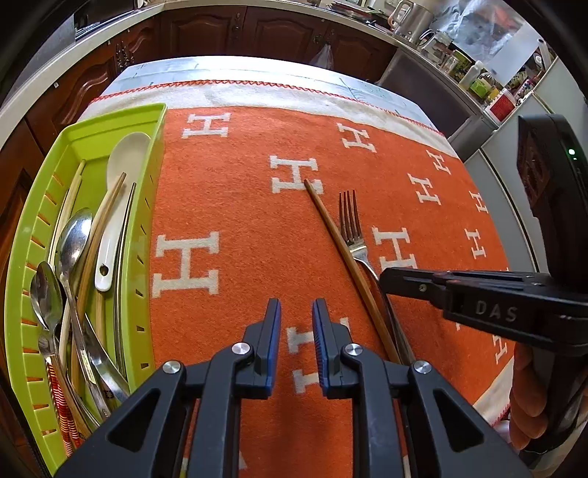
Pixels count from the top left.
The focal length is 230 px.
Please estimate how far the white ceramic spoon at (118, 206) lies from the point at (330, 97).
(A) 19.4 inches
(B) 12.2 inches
B

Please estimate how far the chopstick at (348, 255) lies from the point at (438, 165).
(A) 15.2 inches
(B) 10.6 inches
B

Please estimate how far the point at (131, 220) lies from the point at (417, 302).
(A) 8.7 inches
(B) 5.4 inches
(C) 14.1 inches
A

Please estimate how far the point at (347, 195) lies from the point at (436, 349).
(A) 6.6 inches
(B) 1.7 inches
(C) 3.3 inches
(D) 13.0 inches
A

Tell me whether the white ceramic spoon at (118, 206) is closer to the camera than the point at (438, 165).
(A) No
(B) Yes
B

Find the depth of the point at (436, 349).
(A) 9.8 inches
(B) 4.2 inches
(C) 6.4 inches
C

